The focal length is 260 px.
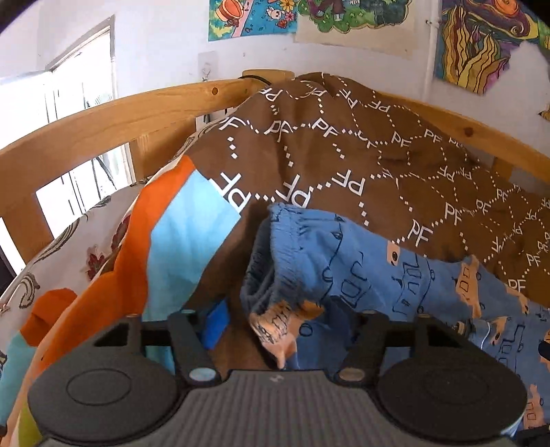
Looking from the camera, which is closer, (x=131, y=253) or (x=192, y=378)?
(x=192, y=378)

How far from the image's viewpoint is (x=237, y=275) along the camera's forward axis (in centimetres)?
18.5

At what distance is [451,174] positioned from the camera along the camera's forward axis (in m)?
0.332

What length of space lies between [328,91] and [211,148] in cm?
21.5

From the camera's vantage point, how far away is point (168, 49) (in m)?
0.550

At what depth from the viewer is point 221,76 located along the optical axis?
557 millimetres

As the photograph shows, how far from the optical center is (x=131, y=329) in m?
0.074

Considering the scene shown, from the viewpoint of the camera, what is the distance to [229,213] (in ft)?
0.621

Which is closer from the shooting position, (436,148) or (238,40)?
(436,148)

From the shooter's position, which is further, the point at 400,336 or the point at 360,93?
the point at 360,93

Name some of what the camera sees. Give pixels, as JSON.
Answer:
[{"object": "elastic waistband", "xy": [292, 240]}, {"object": "wooden bed rail", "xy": [120, 117]}]

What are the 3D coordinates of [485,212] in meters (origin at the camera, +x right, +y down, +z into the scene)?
(0.351, -0.040, 0.329)

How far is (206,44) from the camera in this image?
511 mm

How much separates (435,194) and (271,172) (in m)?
0.224

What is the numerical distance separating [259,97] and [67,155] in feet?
0.718

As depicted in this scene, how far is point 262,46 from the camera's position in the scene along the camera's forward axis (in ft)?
1.558

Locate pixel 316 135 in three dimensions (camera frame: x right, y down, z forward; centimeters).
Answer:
(4.0, -10.9, 26.2)

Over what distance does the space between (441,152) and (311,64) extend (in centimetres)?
33.7
